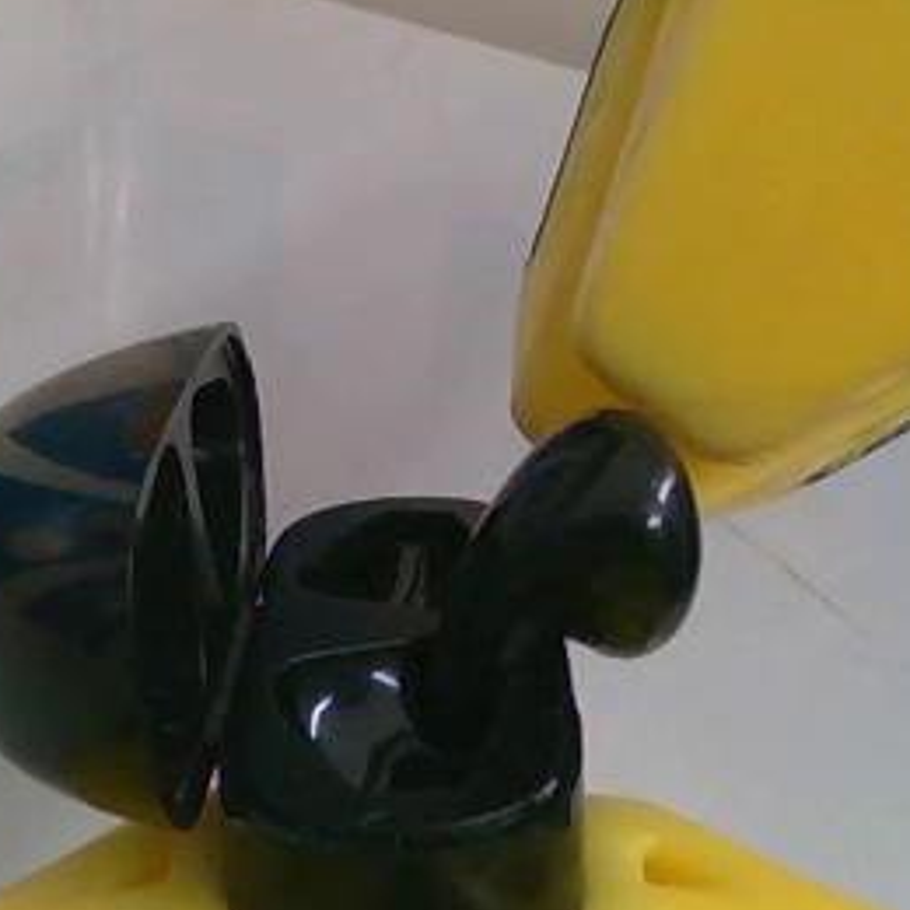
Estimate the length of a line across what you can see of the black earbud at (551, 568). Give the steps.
Real size ≈ 1.7 cm
Endpoints: (441, 626), (690, 497)
Size in the image = sqrt((690 - 441)^2 + (626 - 497)^2) = 280 px
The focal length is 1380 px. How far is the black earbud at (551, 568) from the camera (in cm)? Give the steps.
Distance from the camera = focal length * real size / size in the image = 1380 * 1.7 / 280 = 8.4 cm
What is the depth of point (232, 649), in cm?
8.9
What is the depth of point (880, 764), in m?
0.310
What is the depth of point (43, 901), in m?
0.078
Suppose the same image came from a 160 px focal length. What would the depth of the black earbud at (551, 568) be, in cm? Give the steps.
Distance from the camera = focal length * real size / size in the image = 160 * 1.7 / 280 = 1.0 cm
